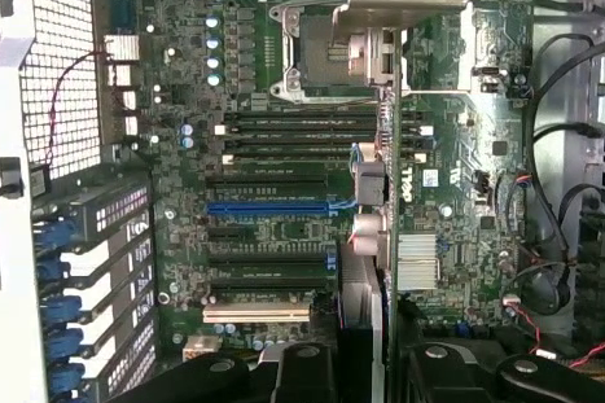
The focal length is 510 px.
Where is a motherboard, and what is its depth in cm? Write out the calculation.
Location: (258, 150)
Edges: (135, 139), (520, 139)
Span in the image = 520 − 135 = 385 px
Actual span ≈ 28.6 cm
Depth = focal length × actual span ÷ span in the image = 510 × 28.6 ÷ 385 = 37.9 cm
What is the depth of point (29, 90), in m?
0.24
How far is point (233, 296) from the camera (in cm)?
39.4
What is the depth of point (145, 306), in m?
0.37
